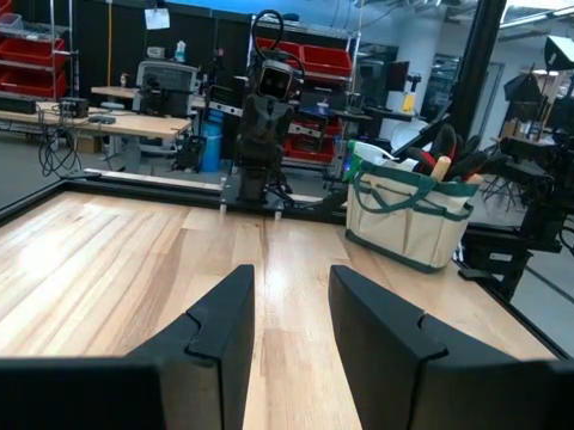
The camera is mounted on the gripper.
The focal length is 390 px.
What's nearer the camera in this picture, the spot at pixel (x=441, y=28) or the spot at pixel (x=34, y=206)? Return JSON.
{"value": "spot at pixel (x=34, y=206)"}
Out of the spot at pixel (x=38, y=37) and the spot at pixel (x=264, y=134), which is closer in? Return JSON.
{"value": "spot at pixel (x=264, y=134)"}
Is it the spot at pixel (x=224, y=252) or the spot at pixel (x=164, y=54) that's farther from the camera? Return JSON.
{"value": "spot at pixel (x=164, y=54)"}
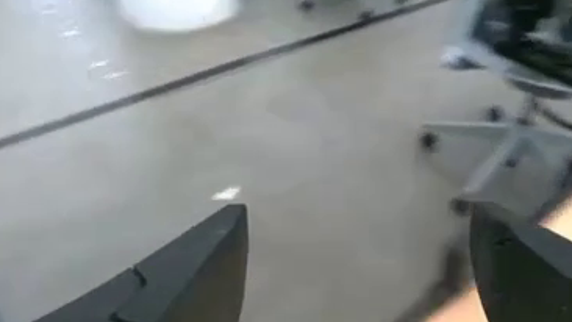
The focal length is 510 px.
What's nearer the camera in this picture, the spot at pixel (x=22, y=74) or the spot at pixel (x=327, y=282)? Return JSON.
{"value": "spot at pixel (x=327, y=282)"}
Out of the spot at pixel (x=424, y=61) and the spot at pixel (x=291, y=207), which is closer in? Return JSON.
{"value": "spot at pixel (x=291, y=207)"}
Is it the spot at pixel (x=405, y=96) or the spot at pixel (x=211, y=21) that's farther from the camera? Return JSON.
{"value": "spot at pixel (x=211, y=21)"}
